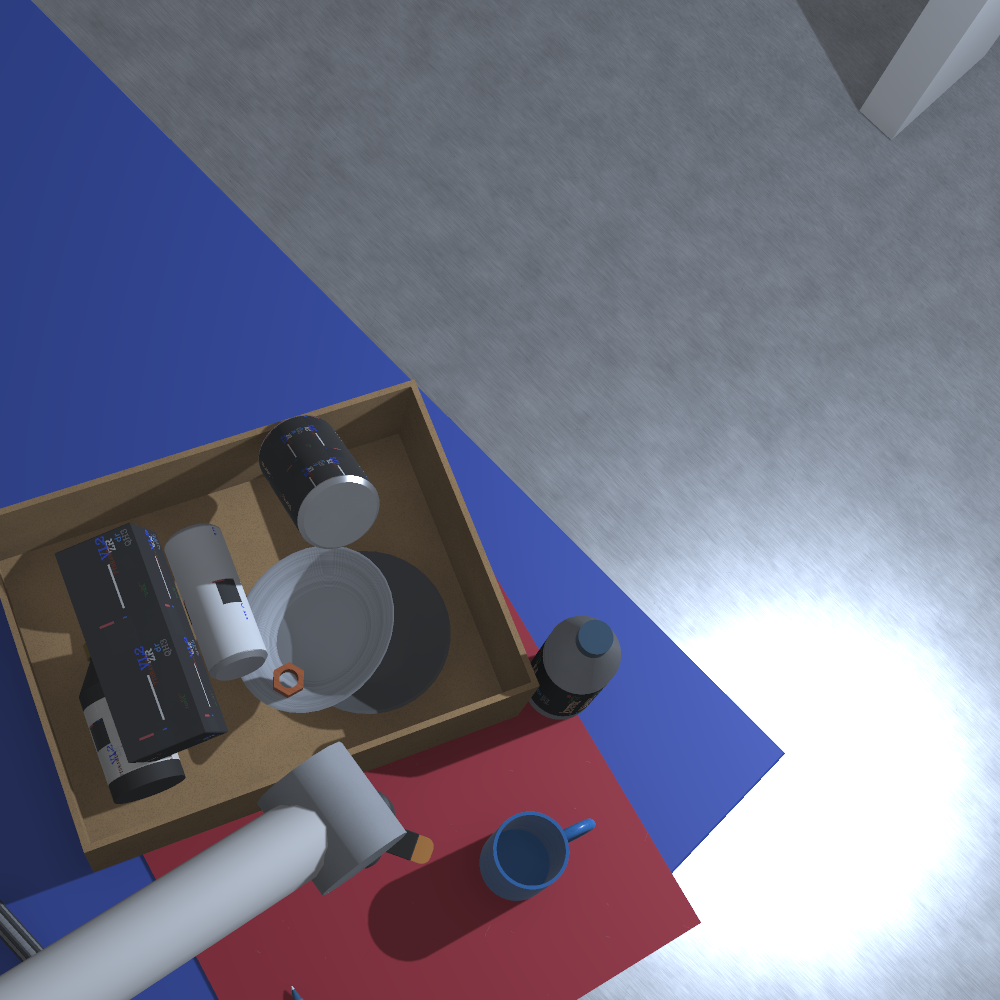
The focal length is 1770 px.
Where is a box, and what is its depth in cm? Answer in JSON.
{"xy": [141, 643], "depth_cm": 144.7}
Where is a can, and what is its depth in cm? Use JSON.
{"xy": [215, 602], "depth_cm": 153.8}
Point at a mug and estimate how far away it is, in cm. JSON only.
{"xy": [528, 854], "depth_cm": 158.8}
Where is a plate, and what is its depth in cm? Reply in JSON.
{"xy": [320, 626], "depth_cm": 158.0}
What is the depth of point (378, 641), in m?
1.541
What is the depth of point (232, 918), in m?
0.977
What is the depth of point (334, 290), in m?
2.557
